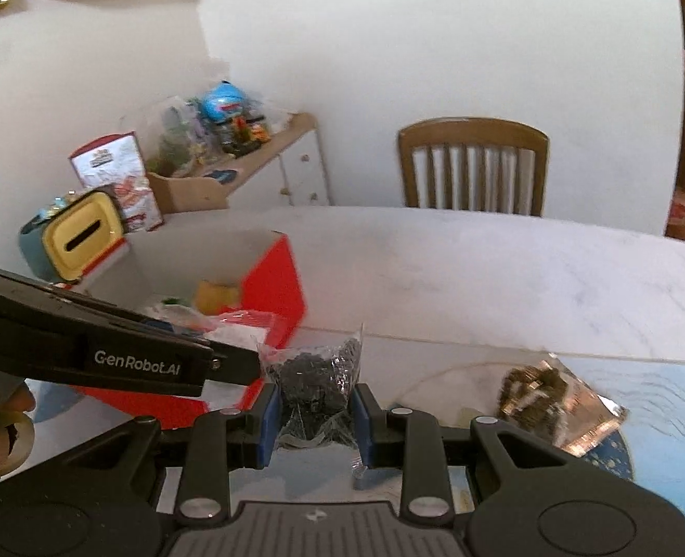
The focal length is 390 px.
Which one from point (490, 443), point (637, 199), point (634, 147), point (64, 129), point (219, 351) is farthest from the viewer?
point (637, 199)

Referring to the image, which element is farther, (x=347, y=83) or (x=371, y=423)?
(x=347, y=83)

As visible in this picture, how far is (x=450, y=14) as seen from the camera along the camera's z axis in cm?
90.5

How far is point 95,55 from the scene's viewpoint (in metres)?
0.732

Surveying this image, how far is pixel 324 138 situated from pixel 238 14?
538 mm

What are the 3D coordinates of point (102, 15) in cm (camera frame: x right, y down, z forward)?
(-61.6, -71.6, 71.0)

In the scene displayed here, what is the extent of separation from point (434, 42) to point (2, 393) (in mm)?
1212

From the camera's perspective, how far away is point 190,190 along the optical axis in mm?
785

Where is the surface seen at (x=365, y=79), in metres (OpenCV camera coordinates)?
(0.079, -0.620, 1.105)

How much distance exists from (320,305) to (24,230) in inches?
24.38

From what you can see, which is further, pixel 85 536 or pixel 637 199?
pixel 637 199

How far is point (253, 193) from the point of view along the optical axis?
0.893 m

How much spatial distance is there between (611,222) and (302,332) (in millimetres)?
1208

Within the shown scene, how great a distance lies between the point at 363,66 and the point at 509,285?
0.927 meters

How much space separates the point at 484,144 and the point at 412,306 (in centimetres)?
77.7

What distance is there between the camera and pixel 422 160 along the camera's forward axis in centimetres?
112.0

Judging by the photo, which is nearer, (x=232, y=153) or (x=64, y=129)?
(x=64, y=129)

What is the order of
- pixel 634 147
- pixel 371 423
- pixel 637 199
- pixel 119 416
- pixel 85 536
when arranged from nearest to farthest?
1. pixel 85 536
2. pixel 371 423
3. pixel 119 416
4. pixel 634 147
5. pixel 637 199

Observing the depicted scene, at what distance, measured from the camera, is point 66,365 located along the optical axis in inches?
3.33

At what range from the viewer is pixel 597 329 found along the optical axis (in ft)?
1.180

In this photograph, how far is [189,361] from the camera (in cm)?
12.1

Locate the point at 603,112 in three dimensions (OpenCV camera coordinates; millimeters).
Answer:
(803, -514, 914)

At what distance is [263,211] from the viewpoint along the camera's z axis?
73.3cm
